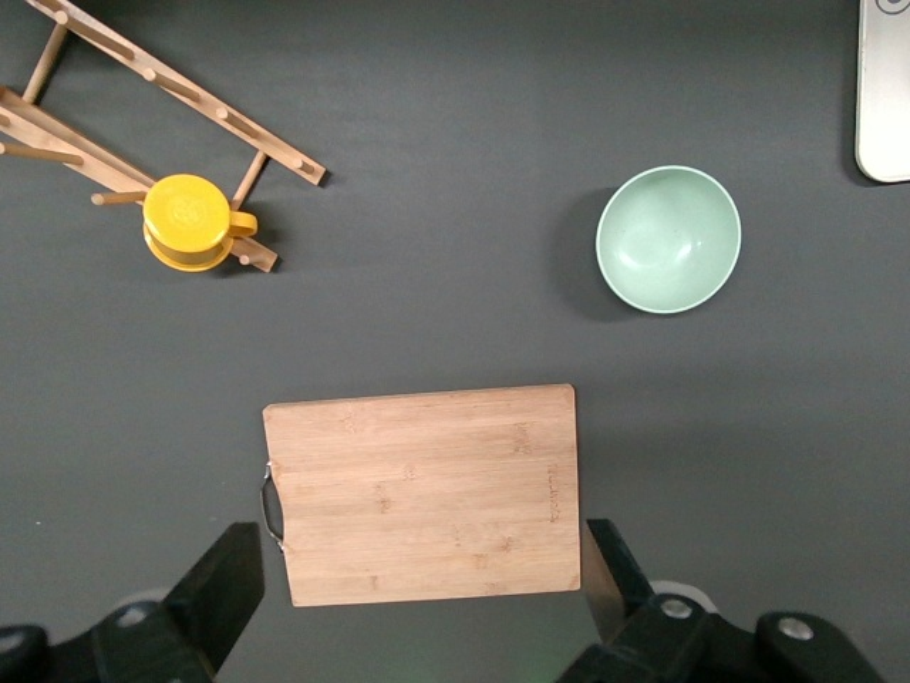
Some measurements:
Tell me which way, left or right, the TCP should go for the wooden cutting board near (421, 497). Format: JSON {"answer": "left"}
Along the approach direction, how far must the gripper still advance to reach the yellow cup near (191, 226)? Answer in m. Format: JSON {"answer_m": 0.307}
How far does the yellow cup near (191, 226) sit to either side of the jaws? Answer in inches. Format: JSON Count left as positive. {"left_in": 8.4}
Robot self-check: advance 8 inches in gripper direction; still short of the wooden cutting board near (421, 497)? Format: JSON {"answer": true}
